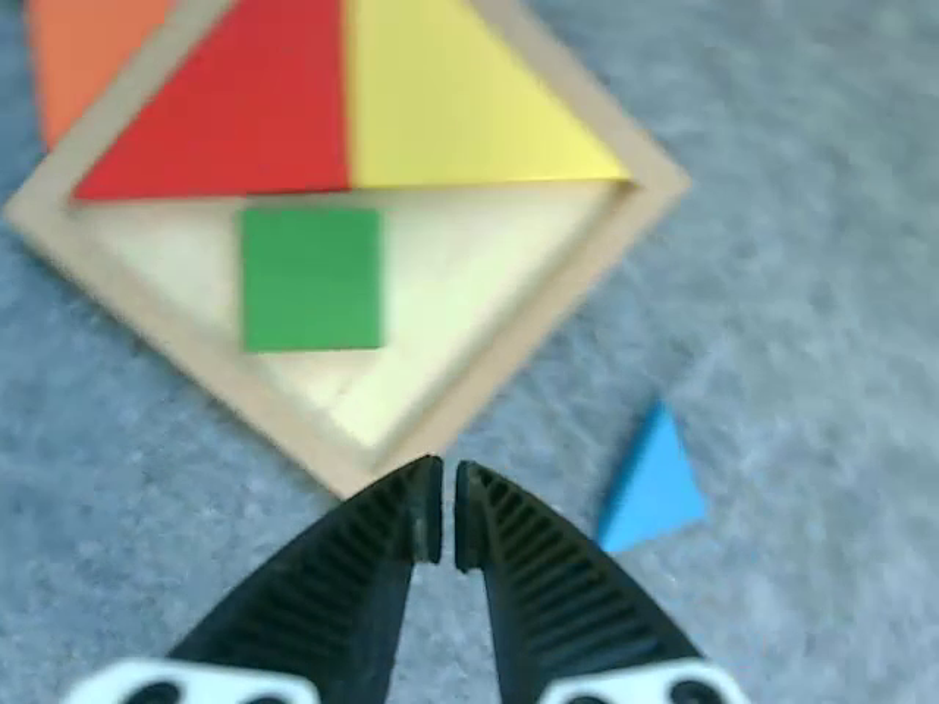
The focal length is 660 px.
Q1. Set the gripper width for the green square at (311,285): how wide is it (centimetres)? A rough figure will do.
A1. 3

Q2. Distance, the green square at (311,285) to the red triangle at (245,121) (centimetres)? A rough figure will do.
A2. 4

Q3. What is the depth value of the red triangle at (245,121) (centimetres)? A rough figure will do.
A3. 16

